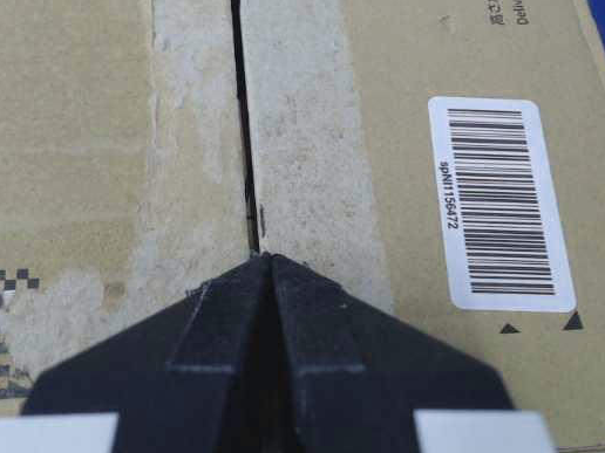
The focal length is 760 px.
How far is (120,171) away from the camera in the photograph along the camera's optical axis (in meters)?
0.165

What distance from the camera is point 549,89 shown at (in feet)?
0.608

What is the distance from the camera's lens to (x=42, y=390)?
89 mm

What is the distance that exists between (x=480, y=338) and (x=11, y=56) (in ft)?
0.406

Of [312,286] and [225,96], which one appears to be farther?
[225,96]

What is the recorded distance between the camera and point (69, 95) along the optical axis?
174 mm

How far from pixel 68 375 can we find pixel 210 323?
0.026 m

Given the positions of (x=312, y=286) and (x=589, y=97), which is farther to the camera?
(x=589, y=97)

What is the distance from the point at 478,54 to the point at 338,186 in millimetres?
53

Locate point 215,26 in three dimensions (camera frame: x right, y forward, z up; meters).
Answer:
(-0.021, 0.187, 0.049)

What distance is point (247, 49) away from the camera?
0.182 metres

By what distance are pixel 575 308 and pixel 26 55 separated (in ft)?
0.444

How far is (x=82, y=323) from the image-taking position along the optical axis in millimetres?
148

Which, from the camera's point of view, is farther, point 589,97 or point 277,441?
point 589,97

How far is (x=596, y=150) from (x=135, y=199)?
10.5cm

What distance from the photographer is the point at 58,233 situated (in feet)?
0.514

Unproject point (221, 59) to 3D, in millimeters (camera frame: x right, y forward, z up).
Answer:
(-19, 182, 40)

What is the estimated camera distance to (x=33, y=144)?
0.167 metres

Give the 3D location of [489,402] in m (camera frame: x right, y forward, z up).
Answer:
(0.021, 0.088, -0.020)

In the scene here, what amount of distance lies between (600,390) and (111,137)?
11.5 cm

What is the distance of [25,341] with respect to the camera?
145mm
